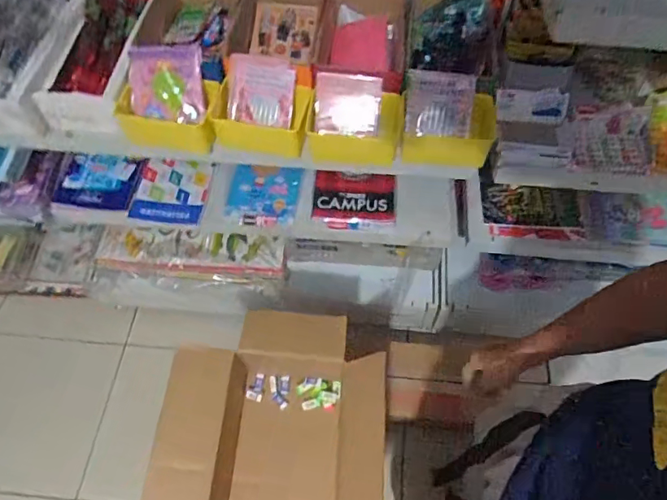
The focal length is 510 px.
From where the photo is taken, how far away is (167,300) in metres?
1.358

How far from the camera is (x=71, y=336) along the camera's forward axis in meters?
1.431

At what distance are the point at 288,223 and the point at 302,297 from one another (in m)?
0.297

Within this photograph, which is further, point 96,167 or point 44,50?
point 96,167

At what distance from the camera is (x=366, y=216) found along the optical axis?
109.9 centimetres

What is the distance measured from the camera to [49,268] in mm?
1414

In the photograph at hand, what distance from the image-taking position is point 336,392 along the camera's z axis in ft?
2.959

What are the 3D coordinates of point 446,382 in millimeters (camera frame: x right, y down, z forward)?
(276, 322, 1214)

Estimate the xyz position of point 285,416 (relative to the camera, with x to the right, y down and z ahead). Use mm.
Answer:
(-83, 296, 897)

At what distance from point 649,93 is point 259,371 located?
0.875 m

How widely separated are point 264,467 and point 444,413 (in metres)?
0.511

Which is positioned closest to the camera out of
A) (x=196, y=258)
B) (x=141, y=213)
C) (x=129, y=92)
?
(x=129, y=92)

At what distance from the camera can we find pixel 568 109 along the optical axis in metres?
0.871

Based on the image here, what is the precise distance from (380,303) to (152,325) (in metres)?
0.630

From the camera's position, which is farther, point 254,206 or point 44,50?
point 254,206

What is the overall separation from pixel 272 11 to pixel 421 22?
0.305 m

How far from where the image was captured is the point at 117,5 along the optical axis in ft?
3.086

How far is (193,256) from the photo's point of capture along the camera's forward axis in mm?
1315

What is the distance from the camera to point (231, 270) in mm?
1328

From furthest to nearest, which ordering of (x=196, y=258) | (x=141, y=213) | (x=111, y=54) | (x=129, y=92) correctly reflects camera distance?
(x=196, y=258), (x=141, y=213), (x=111, y=54), (x=129, y=92)

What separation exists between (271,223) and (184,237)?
0.320 m

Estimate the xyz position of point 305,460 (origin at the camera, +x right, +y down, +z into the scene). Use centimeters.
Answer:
(-4.7, 36.6, 87.7)

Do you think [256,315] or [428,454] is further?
[428,454]
